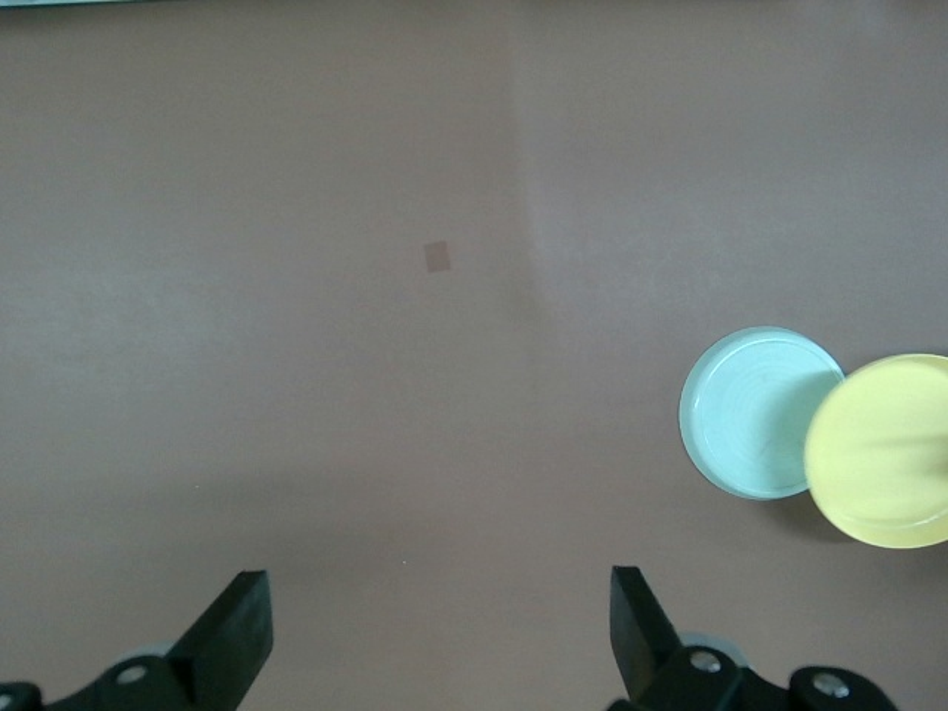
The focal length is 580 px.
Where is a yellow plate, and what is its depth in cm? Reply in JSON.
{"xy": [877, 437], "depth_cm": 56.9}
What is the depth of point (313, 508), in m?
0.59
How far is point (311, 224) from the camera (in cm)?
59.0
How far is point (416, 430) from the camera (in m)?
0.59
